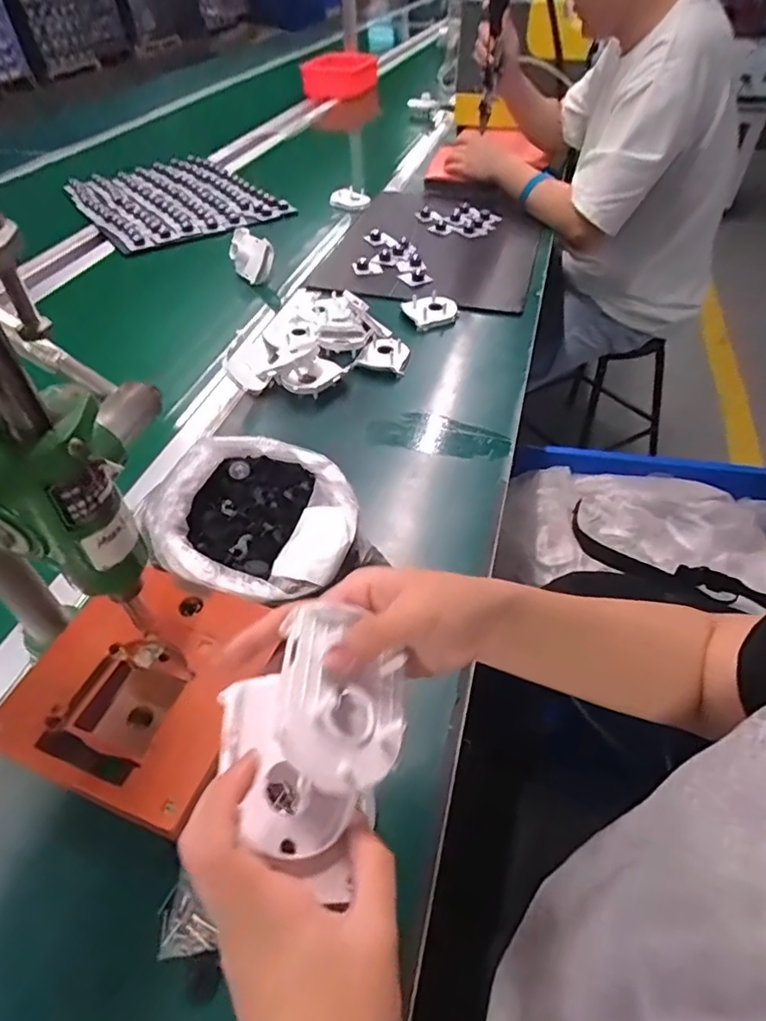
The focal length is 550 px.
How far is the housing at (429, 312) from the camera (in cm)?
84.2
